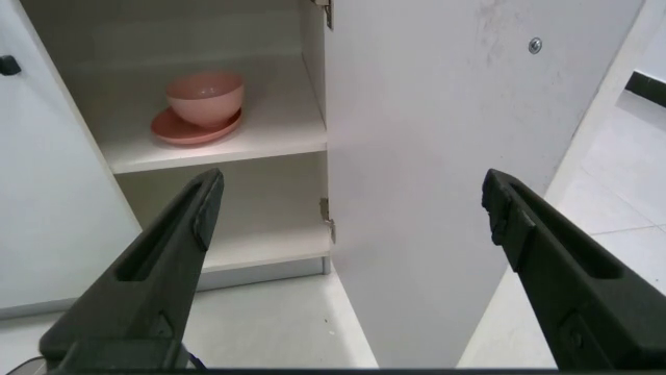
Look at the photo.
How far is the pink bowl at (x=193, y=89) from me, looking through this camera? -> I'd estimate 66.1 cm.
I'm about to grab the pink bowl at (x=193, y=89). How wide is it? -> Close to 12.4 cm.
